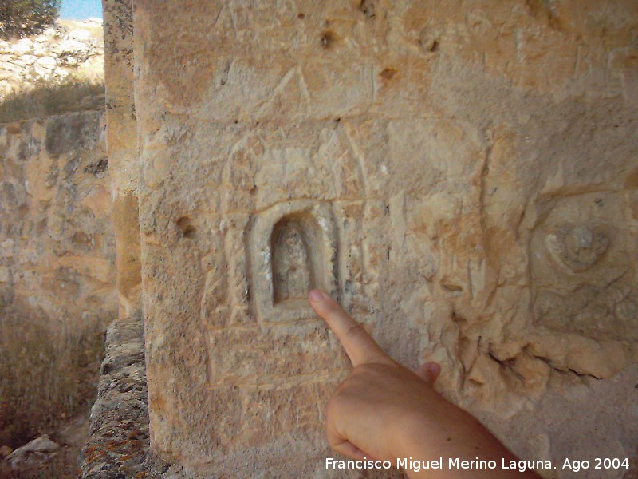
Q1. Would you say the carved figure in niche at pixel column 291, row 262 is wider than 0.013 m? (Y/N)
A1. Y

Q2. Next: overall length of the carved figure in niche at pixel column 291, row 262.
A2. About 0.060 m

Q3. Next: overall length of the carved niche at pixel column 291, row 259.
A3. About 0.094 m

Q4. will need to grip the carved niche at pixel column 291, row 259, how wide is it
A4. About 0.067 m

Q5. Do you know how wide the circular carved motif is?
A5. About 0.048 m

